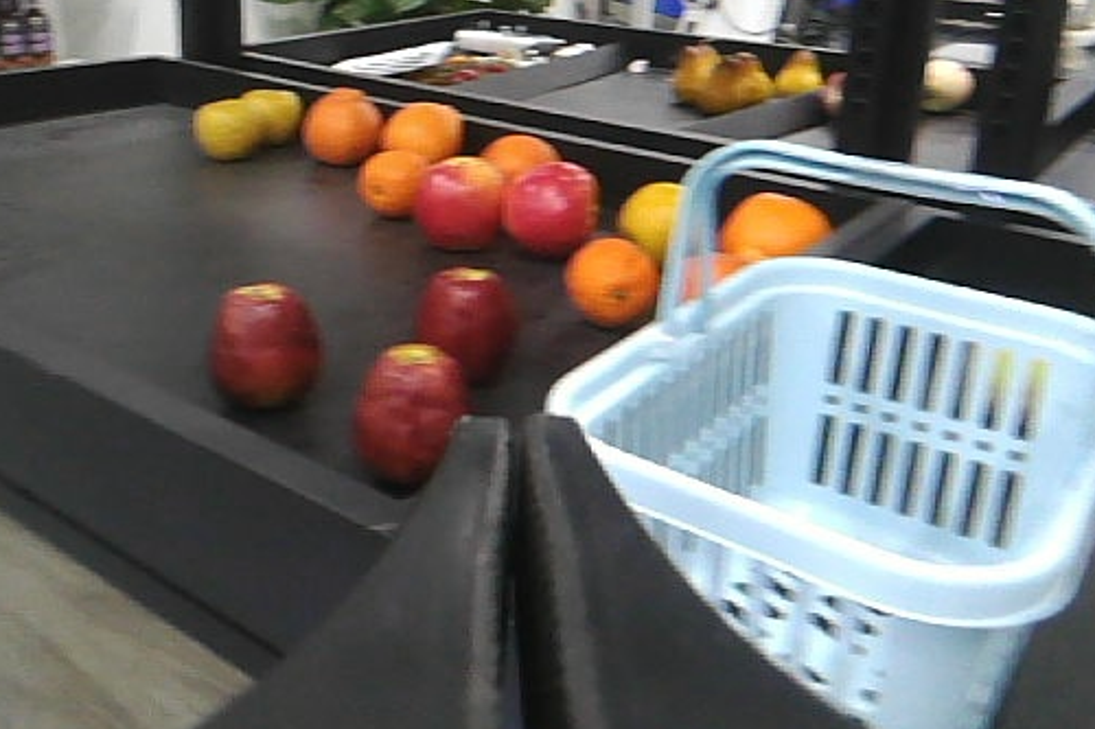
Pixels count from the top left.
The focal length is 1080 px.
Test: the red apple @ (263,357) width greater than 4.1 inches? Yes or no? no
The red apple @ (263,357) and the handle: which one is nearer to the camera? the handle
